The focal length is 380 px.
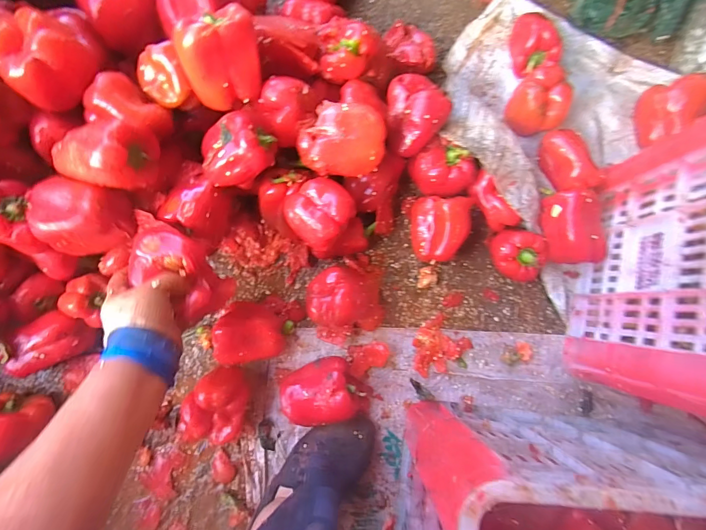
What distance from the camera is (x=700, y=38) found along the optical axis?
24.06 inches

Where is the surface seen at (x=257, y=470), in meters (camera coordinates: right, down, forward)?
(-0.141, 0.302, 0.558)

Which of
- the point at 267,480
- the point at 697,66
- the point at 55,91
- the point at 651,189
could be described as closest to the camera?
the point at 55,91

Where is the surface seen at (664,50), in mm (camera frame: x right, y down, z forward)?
(527, -363, 642)

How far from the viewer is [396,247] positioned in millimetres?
610

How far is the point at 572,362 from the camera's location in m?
0.574

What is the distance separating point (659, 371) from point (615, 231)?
210mm

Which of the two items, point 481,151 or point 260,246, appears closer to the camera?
point 481,151

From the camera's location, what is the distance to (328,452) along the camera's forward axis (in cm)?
53.2

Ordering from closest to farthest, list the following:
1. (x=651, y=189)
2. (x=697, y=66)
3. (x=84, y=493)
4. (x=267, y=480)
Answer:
(x=84, y=493)
(x=651, y=189)
(x=267, y=480)
(x=697, y=66)

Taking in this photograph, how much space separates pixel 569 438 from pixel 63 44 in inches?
29.70

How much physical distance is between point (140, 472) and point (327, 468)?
0.336 m

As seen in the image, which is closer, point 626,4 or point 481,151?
point 481,151

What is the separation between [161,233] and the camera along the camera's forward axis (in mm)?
440

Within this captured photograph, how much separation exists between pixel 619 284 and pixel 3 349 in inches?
32.51

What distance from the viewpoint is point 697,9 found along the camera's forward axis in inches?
24.91

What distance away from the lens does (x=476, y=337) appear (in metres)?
0.598

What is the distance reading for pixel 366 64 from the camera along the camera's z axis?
0.523 metres

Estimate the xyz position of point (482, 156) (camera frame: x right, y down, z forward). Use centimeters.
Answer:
(18.1, -15.1, 53.1)

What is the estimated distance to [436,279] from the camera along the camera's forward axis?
599mm

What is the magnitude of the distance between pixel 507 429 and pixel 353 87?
497mm

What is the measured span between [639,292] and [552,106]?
29.4 centimetres

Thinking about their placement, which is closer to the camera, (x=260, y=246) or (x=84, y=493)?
(x=84, y=493)
